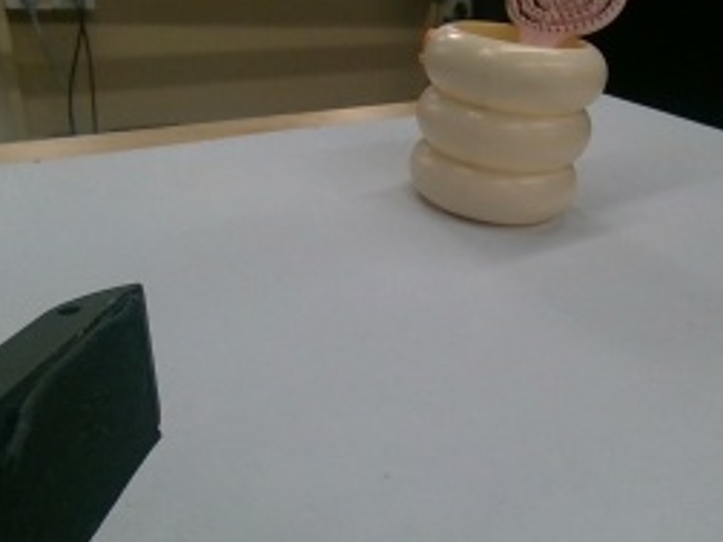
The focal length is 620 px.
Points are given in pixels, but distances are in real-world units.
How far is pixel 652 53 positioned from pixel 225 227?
791 millimetres

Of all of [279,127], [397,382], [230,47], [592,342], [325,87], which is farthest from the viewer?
[325,87]

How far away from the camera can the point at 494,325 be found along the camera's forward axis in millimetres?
263

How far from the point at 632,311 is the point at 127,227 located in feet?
0.815

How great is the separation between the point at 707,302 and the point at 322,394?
0.202m

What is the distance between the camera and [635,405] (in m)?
0.222

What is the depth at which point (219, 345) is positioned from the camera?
236 mm

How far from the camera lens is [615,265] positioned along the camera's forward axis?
32.4 centimetres

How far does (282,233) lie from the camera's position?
325 millimetres

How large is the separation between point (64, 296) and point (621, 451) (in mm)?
221

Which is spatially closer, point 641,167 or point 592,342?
point 592,342

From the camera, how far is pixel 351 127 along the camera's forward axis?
500mm

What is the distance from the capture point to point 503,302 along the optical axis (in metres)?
0.282

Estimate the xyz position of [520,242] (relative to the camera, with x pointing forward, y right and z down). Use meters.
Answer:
(0.339, 0.088, -0.016)

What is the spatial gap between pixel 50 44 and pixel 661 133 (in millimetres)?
1313

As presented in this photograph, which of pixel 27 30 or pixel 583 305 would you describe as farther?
pixel 27 30

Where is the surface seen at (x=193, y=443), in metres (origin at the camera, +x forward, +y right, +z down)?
(0.191, -0.051, 0.053)

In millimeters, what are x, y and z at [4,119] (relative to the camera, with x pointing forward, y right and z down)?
(1546, -857, -364)

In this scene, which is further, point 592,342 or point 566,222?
point 566,222

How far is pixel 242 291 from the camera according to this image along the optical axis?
272 mm

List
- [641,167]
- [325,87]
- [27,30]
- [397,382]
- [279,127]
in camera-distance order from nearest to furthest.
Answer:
1. [397,382]
2. [641,167]
3. [279,127]
4. [27,30]
5. [325,87]

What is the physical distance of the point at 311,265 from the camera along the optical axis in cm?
29.8

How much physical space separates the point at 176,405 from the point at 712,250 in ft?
1.006
